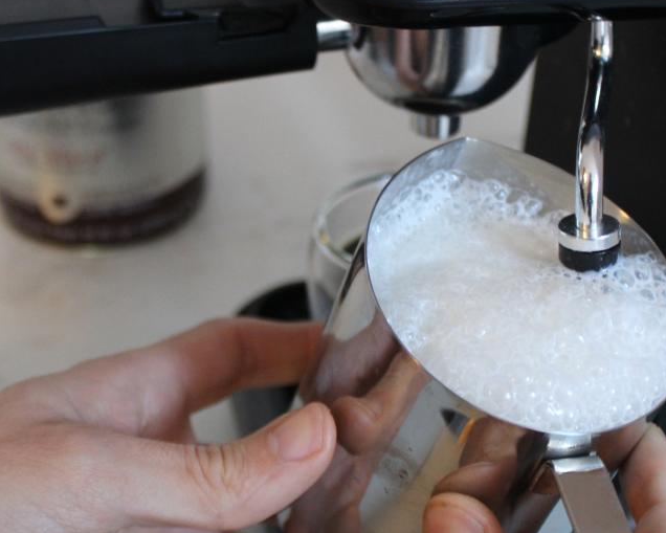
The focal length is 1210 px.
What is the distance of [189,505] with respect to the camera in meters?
0.36

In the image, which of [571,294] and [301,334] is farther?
[301,334]

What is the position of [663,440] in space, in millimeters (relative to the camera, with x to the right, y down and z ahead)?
(101, 53, 369)

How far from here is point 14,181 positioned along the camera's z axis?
0.58m

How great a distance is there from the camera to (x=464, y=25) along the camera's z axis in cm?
32

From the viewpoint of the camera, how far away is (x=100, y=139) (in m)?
0.55

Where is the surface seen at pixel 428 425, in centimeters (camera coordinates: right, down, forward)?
(3, 4, 32)

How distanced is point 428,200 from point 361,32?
0.06 m

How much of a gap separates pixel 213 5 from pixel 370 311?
4.7 inches

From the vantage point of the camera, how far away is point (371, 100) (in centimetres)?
73

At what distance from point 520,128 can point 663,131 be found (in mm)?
323

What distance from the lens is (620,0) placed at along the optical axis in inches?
11.9

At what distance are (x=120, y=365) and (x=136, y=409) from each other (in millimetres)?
18

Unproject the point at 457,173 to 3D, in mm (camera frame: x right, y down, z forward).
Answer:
(37, -27, 356)

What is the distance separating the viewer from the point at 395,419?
0.33 meters

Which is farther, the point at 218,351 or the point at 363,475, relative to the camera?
the point at 218,351

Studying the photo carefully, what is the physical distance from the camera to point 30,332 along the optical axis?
1.84 feet

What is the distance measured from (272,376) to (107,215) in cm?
15

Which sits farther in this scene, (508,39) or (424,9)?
(508,39)

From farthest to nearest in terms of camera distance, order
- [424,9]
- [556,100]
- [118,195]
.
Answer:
[118,195], [556,100], [424,9]

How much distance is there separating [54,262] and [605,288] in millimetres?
348

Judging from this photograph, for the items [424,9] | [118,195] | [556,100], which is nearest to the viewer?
[424,9]

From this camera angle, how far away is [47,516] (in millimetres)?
357
